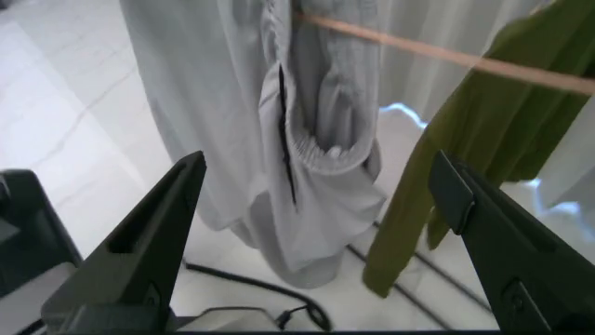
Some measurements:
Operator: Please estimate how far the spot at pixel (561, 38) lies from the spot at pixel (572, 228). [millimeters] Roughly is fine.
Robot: Somewhere around 1121 mm.
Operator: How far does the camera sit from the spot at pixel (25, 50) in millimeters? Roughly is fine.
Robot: The spot at pixel (25, 50) sits about 2074 mm away.
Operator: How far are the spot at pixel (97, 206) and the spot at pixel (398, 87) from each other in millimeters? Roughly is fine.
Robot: Somewhere around 1485 mm.
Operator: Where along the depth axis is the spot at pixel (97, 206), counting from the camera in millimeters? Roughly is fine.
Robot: Depth: 1296 mm.
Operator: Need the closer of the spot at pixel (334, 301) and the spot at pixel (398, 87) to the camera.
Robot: The spot at pixel (334, 301).
